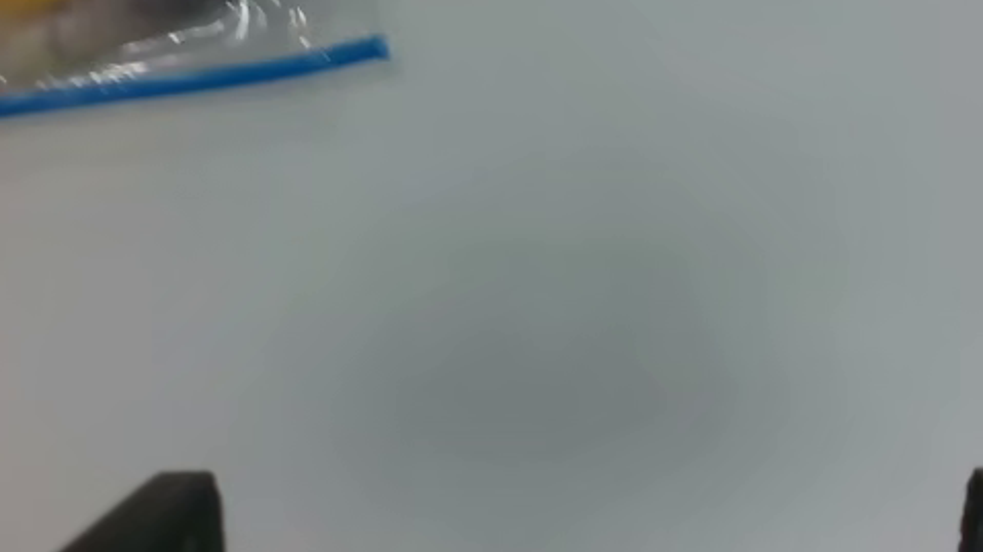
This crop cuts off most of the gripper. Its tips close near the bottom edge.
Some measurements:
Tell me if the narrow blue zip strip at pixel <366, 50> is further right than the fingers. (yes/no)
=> No
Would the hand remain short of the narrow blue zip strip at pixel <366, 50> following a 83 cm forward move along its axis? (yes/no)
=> No
